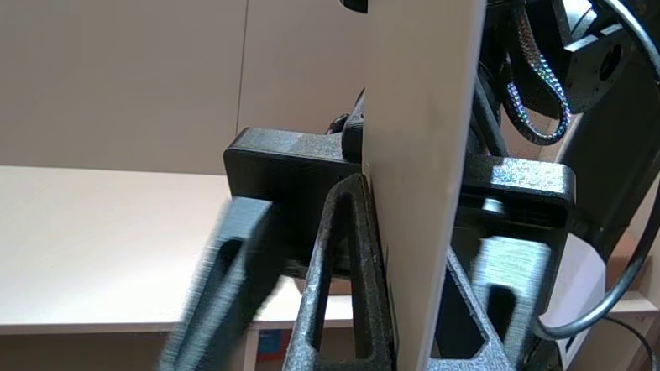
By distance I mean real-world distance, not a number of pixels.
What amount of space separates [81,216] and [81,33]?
1.106 feet

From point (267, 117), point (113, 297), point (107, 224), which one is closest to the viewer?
point (113, 297)

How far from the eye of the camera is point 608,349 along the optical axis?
45.88 inches

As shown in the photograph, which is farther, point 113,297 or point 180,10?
point 180,10

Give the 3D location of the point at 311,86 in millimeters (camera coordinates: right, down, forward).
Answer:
(-45, -216, 1223)

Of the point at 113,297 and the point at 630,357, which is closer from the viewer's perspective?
the point at 113,297

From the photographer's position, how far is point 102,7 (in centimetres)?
100.1

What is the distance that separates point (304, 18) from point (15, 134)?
0.612 meters

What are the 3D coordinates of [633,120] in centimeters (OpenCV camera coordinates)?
(23.2, -5.0, 42.8)

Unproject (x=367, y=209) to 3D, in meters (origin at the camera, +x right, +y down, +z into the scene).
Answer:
(0.009, 0.006, 0.137)

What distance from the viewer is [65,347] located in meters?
1.154

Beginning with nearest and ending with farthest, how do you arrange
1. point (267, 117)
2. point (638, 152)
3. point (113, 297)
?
point (638, 152) < point (113, 297) < point (267, 117)

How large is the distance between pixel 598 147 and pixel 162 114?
89.8cm

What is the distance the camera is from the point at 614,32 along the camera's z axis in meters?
0.303

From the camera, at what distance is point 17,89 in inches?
40.01

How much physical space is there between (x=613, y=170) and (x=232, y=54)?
0.842m

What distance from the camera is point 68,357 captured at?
1.137 m

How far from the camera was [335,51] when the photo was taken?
1201 mm

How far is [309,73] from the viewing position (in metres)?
1.205

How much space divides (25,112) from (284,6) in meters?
0.539

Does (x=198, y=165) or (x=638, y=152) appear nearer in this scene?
(x=638, y=152)

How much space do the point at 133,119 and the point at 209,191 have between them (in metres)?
0.213

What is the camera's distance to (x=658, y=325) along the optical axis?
1.091 m
